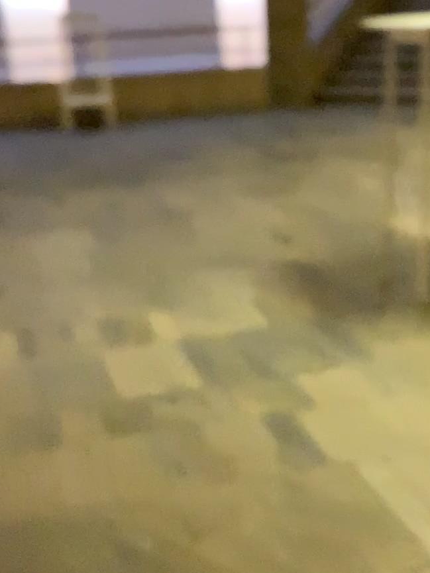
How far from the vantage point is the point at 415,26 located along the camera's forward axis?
14.4ft

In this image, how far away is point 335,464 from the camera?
313 centimetres

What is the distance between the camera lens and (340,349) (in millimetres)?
4096

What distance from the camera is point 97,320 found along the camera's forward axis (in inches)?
183

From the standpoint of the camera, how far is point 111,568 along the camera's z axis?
2.65 m

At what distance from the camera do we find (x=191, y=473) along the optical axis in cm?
313

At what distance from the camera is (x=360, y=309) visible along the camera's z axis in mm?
4551

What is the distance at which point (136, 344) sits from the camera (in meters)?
4.31

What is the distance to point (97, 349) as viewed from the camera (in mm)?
4289
